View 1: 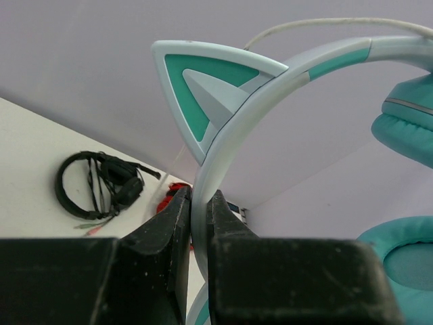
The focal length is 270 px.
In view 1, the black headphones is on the left.
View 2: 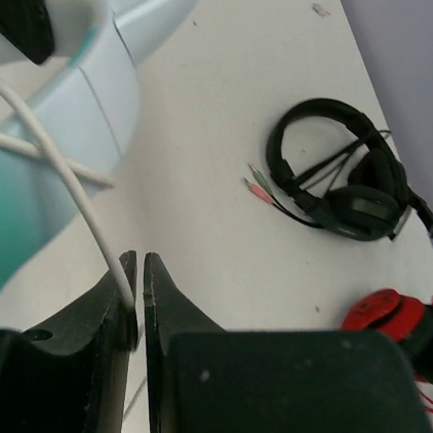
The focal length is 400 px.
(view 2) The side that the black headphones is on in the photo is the right.
